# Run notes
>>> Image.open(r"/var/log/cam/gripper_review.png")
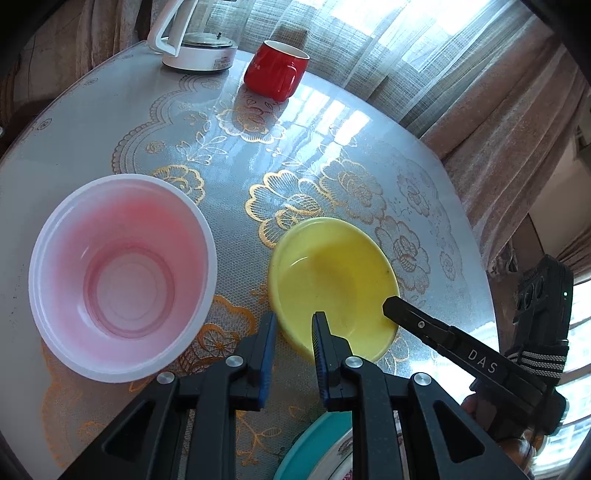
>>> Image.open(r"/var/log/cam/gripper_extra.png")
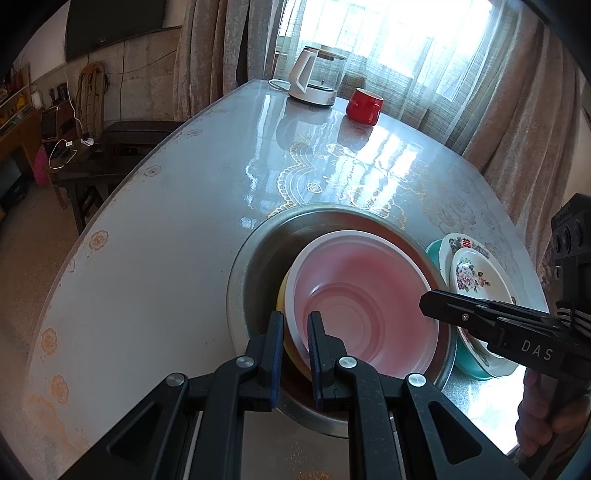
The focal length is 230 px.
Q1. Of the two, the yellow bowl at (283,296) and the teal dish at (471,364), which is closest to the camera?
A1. yellow bowl

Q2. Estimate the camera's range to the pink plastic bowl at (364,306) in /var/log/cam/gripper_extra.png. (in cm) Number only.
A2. 18

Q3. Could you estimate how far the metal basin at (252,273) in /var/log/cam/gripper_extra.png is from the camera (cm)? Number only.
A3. 13

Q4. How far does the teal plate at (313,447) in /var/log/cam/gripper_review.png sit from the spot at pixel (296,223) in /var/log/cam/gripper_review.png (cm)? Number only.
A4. 19

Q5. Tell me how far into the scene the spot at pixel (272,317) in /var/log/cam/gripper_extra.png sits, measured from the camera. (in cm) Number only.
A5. 11

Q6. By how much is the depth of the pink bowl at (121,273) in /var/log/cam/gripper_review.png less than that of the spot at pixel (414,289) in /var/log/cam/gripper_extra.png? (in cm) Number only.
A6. 3

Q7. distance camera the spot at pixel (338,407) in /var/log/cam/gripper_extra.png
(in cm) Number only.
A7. 7

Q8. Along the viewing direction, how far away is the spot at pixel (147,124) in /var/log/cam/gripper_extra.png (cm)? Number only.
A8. 93

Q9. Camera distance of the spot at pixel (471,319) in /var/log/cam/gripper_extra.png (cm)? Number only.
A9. 11

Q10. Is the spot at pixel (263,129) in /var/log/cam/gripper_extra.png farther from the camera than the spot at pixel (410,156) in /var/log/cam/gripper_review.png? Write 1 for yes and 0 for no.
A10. 0

